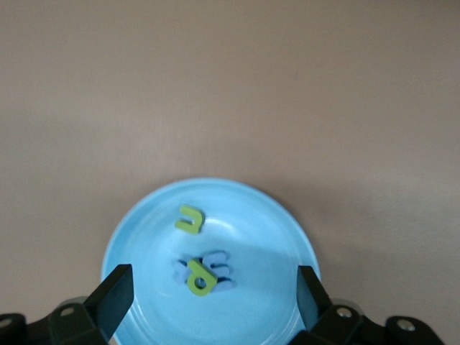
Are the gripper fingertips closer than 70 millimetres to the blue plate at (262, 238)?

no

